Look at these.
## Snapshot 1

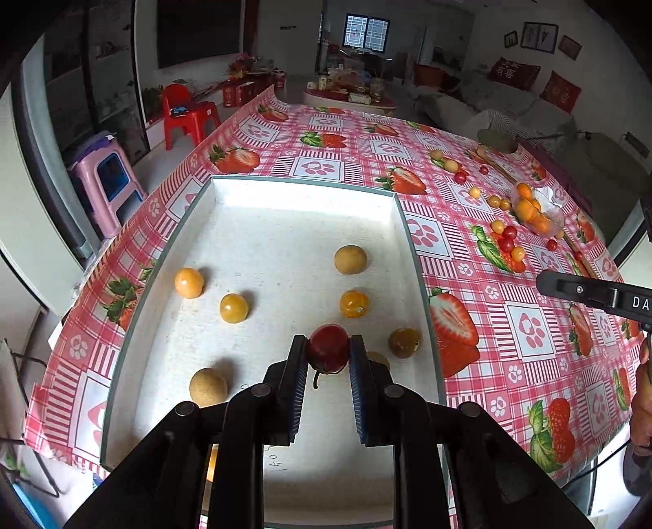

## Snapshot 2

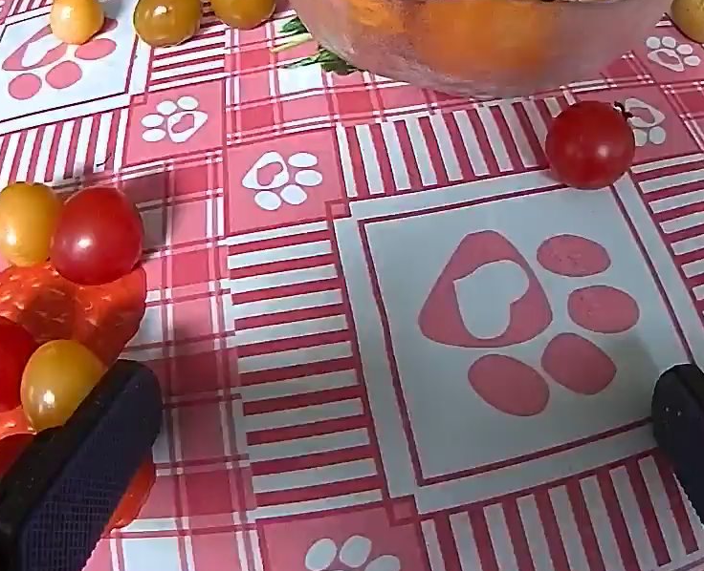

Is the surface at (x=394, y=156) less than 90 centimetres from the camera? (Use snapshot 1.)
Yes

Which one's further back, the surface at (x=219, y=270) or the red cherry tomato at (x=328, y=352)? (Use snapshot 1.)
The surface at (x=219, y=270) is more distant.

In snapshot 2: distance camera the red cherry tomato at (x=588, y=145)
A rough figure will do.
Its depth is about 12 centimetres.

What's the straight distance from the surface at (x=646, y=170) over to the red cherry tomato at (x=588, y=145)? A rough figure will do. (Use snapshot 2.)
Estimated: 3 centimetres.

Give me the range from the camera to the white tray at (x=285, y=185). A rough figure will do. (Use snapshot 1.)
The camera is 25 centimetres from the white tray at (x=285, y=185).

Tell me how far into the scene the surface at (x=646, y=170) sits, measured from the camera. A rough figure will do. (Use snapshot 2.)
I'd say 14 centimetres.

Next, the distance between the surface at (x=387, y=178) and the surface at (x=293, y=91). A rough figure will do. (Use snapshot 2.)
It comes to 4 centimetres.

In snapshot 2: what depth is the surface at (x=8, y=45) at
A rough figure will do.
18 centimetres from the camera.

